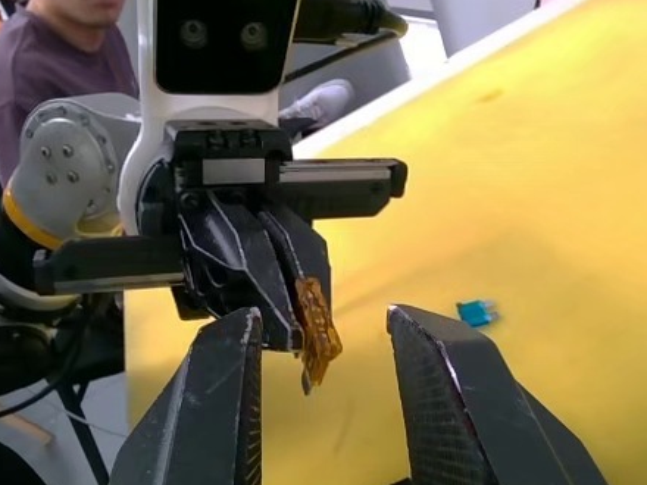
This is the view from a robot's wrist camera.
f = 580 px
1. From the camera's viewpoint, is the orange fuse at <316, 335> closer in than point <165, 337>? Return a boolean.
true
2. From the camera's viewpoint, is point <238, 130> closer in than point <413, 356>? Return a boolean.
false
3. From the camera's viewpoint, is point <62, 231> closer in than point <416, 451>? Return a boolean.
false
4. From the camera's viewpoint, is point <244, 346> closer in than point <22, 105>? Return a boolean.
true
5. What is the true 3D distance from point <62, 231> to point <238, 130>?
Estimated: 0.147 m.
